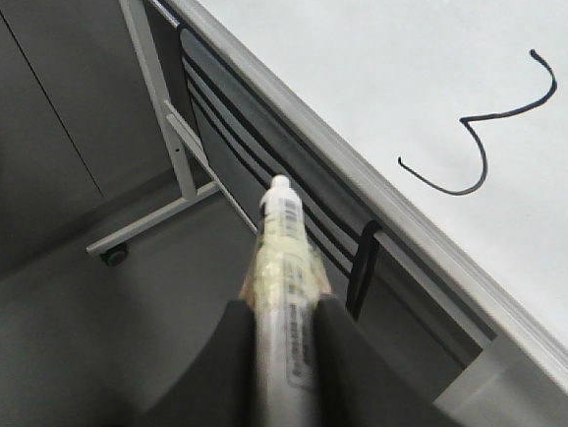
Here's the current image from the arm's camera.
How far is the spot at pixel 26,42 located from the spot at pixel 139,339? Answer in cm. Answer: 66.8 cm
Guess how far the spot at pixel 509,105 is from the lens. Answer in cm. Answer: 28.1 cm
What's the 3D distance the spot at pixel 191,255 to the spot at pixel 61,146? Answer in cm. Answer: 40.5 cm
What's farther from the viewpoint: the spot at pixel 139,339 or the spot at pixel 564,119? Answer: The spot at pixel 139,339
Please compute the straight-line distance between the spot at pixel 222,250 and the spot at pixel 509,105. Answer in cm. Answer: 101.7 cm
